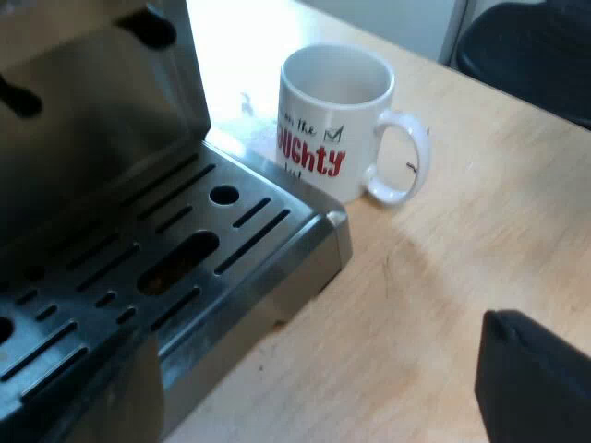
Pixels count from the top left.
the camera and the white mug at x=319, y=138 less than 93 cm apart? yes
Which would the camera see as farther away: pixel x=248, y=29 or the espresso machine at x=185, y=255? Of pixel x=248, y=29 and the espresso machine at x=185, y=255, the camera is farther from pixel x=248, y=29.
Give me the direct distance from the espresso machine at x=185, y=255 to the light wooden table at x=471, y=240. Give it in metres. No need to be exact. Measured in 3D, the distance from the espresso machine at x=185, y=255 to the light wooden table at x=471, y=240 is 0.22 m.
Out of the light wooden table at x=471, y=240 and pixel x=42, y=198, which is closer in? Measured from the camera, the closer of the light wooden table at x=471, y=240 and pixel x=42, y=198 is pixel x=42, y=198.
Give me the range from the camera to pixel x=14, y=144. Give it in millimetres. The range from the camera to pixel x=14, y=144 is 275 mm.
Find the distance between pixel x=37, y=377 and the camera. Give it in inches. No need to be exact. Looking through the camera, pixel x=37, y=377 is about 10 in away.
